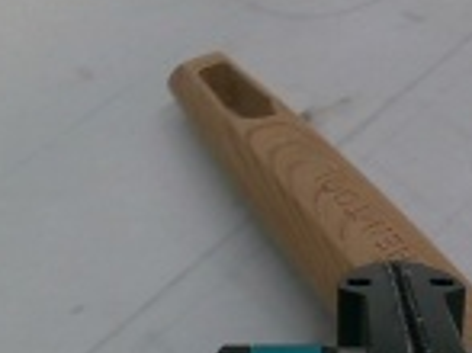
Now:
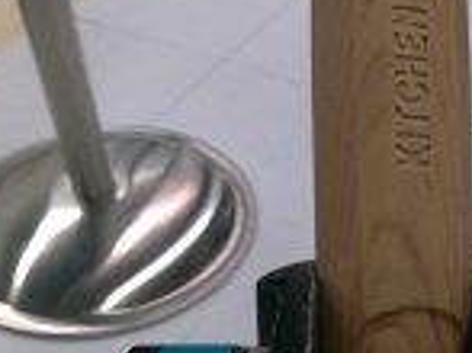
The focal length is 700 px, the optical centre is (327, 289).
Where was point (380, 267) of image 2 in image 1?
moved
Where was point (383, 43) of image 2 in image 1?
moved
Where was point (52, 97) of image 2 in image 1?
out of view
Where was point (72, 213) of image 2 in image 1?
out of view
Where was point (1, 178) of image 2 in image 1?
out of view
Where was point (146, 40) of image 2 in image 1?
out of view
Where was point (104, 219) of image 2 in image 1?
out of view
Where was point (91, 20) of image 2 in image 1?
out of view
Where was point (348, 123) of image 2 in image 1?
moved
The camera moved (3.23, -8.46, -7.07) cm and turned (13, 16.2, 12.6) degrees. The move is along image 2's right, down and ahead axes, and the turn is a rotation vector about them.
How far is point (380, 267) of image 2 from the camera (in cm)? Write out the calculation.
In image 1: it moved, so can't triangulate
Depth: about 8.2 cm
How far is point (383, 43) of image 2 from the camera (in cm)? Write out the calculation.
In image 1: it moved, so can't triangulate
Depth: about 8.5 cm
